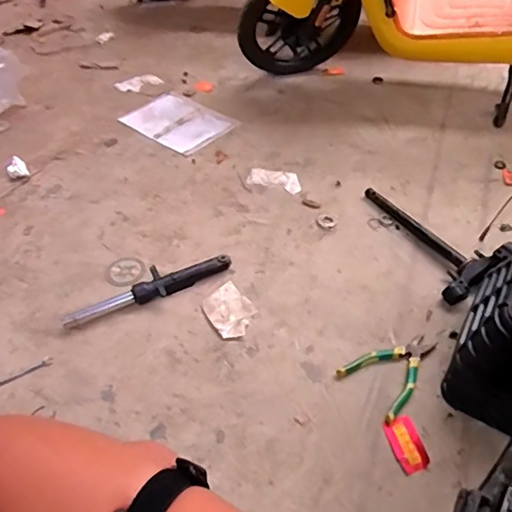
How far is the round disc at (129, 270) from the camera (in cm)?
113.6
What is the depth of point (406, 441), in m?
0.830
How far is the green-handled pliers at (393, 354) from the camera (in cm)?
92.6
